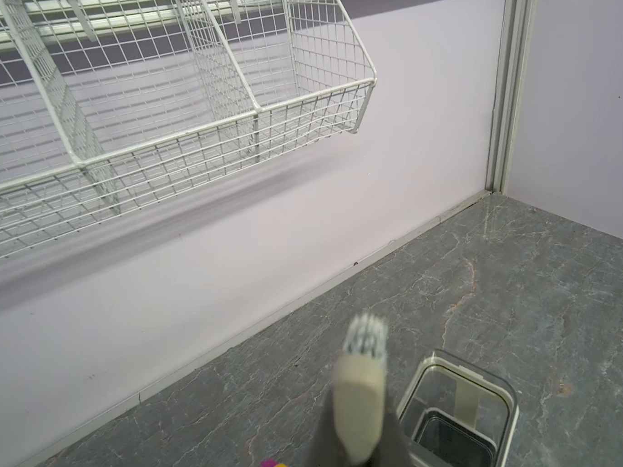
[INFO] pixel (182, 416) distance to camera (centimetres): 39.2
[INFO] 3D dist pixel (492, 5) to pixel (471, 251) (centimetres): 40.6
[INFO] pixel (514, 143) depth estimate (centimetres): 59.7
